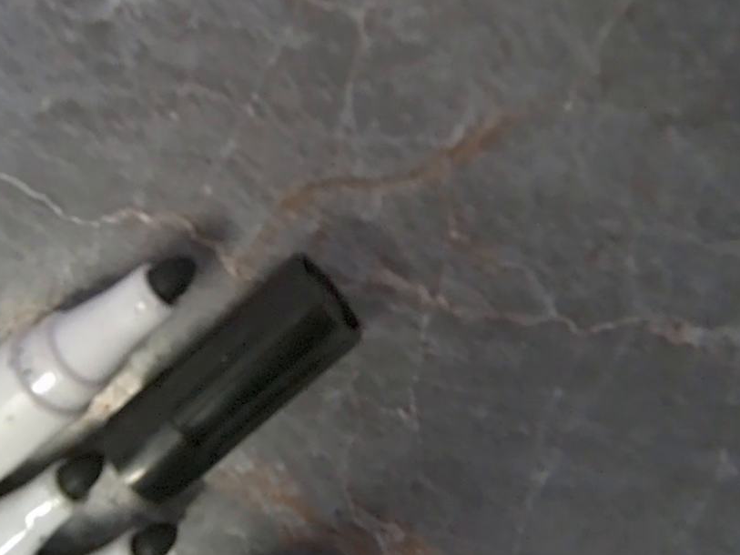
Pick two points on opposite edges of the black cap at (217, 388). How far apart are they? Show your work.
Physical size ≈ 1.3 cm
Edge pixels: (184, 350), (254, 430)
Apparent size = √((254 − 184)² + (430 − 350)²) = 106 px
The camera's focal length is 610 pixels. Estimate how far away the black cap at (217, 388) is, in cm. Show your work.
Depth = focal length × physical size / apparent size = 610 × 1.3 / 106 = 7.5 cm
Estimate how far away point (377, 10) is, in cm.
7.4
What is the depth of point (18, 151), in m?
0.081
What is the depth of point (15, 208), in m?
0.083
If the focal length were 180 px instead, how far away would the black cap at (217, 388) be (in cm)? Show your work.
Depth = focal length × physical size / apparent size = 180 × 1.3 / 106 = 2.2 cm
